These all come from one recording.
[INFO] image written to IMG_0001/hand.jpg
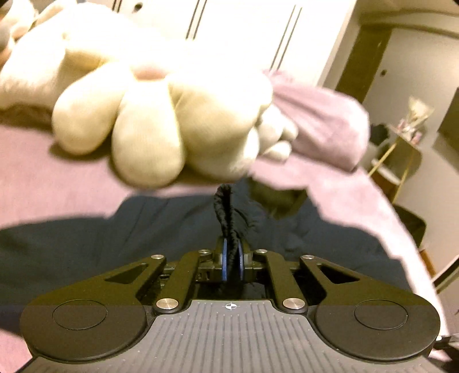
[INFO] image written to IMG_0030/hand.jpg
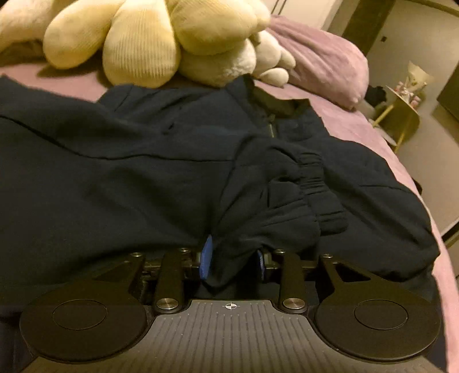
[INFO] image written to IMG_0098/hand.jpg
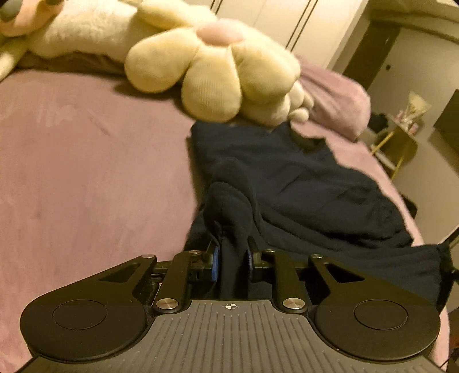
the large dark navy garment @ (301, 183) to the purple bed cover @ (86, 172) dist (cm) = 35
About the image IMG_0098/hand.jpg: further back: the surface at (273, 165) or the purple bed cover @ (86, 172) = surface at (273, 165)
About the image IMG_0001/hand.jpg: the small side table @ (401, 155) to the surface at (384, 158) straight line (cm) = 29
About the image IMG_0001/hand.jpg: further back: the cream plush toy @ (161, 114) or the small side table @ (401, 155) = small side table
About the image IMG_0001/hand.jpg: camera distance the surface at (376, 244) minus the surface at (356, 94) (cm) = -225
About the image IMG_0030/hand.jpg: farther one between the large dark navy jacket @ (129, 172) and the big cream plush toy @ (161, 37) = big cream plush toy
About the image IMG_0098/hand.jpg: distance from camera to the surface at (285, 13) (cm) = 142
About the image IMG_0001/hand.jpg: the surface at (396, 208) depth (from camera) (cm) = 146
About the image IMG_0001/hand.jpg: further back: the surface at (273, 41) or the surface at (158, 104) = surface at (273, 41)
